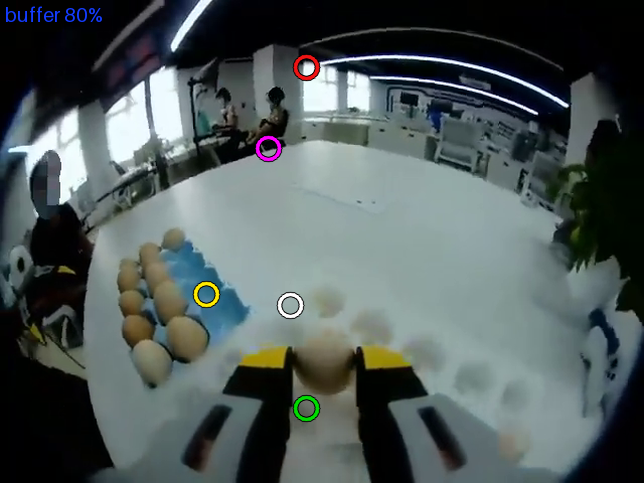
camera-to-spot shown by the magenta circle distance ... 2.031 metres.
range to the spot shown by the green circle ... 0.116 metres.
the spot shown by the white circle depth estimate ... 0.191 metres.
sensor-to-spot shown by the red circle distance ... 4.059 metres.
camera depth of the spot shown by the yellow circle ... 0.207 metres.
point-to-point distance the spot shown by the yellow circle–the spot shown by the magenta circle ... 2.199 metres.
